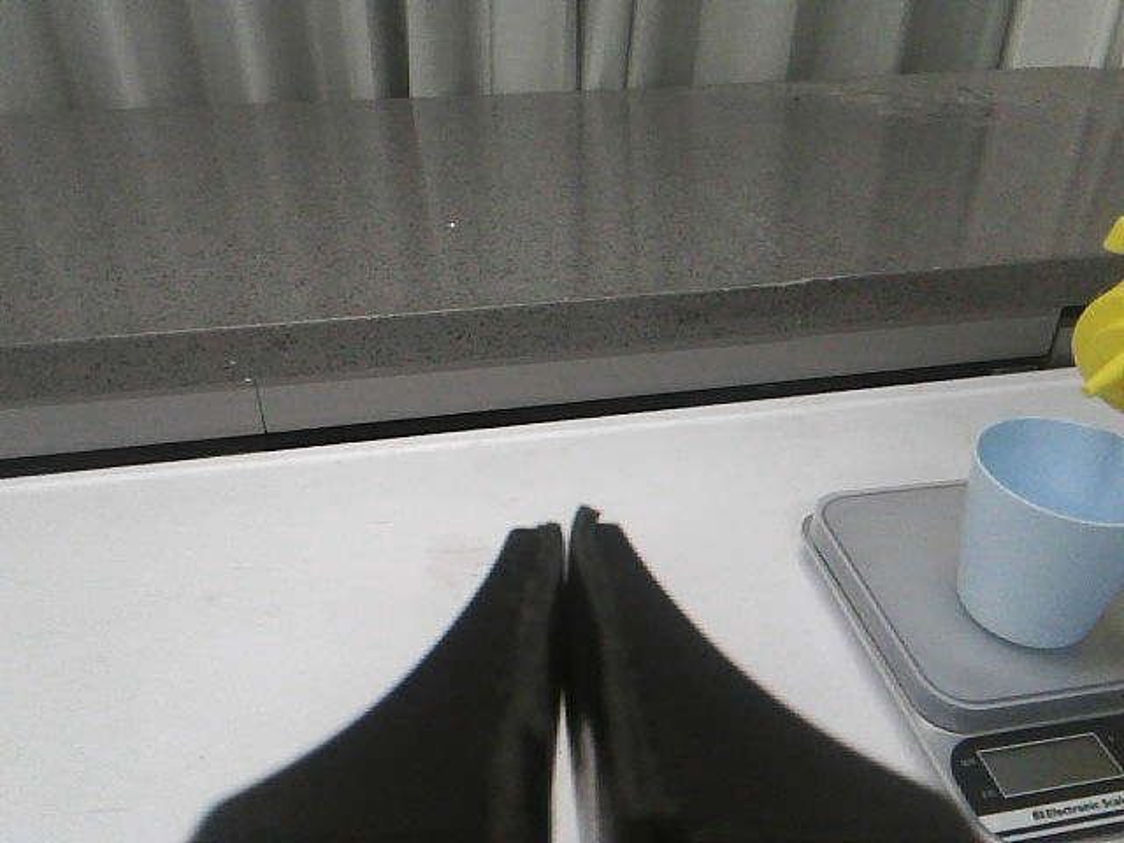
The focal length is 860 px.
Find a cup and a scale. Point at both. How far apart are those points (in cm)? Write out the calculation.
Cup: at (1040, 571), depth ≈ 37.0 cm
Scale: at (1015, 724), depth ≈ 37.4 cm
Offset across the image ≈ 6.7 cm
Depth offset = 37.4 − 37.0 = 0.4 cm
Straight-line distance = √(offset across the image² + depth offset²) = √(6.7² + 0.4²) = 6.7 cm
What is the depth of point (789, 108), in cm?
105.3
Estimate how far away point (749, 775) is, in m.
0.062
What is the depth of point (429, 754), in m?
0.065
